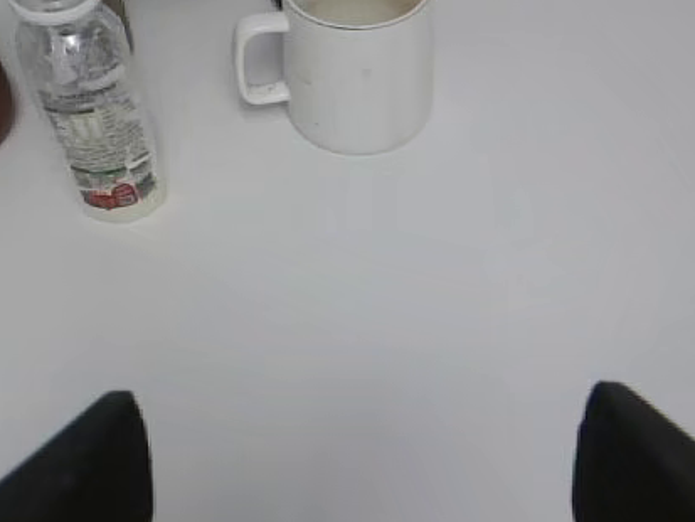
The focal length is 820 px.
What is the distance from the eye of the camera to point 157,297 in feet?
1.38

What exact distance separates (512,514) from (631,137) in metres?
0.25

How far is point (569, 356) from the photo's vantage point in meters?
0.39

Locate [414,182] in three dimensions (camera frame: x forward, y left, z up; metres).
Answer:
(0.466, -0.038, 0.044)

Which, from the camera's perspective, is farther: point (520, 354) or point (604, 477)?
point (520, 354)

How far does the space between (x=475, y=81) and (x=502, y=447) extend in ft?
0.81

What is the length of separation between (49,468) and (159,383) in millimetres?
302

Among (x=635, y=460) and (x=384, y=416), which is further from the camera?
(x=384, y=416)

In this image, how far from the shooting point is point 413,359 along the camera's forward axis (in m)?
0.39

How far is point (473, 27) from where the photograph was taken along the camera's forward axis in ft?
1.81

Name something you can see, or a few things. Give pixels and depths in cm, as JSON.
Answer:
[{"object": "milk", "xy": [88, 85], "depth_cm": 39.2}, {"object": "mug", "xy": [347, 46], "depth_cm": 43.0}]

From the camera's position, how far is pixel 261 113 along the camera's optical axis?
50.6 centimetres

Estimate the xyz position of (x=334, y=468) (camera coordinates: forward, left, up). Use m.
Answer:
(0.360, 0.006, -0.091)

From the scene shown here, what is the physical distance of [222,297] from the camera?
0.42 meters

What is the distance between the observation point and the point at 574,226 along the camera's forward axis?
44.2cm

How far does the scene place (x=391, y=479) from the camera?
0.36 meters

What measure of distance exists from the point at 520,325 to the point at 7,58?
375 millimetres
